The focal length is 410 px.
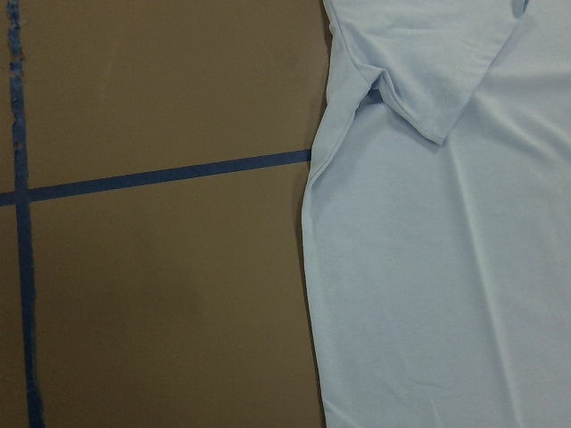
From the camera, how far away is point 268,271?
0.312 meters

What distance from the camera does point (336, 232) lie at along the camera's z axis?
32.2 cm

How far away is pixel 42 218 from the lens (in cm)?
30.3

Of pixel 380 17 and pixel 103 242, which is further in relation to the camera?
pixel 380 17

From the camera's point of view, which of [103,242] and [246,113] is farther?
[246,113]

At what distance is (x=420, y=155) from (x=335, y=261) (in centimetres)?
11.7

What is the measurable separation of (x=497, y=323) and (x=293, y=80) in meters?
0.255

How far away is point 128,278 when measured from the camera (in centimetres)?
30.0

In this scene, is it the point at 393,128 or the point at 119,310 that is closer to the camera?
the point at 119,310

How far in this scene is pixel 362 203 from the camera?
330mm

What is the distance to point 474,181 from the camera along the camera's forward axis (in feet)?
1.135

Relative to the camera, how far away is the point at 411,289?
1.048 feet

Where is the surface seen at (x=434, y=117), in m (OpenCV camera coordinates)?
(0.126, -0.085, 0.354)

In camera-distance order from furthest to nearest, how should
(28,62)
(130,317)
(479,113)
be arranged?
(479,113), (28,62), (130,317)

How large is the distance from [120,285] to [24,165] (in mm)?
119

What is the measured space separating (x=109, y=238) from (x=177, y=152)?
0.083m

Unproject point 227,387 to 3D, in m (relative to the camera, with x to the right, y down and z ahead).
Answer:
(-0.041, 0.120, 0.290)

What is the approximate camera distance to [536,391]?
1.020 ft

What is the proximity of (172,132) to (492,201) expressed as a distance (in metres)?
0.267

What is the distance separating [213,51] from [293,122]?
0.302 ft

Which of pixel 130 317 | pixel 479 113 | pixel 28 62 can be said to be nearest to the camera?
pixel 130 317

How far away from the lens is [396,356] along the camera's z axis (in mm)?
307

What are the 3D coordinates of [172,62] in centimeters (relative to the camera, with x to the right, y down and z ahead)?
(-9.4, -12.8, 34.4)
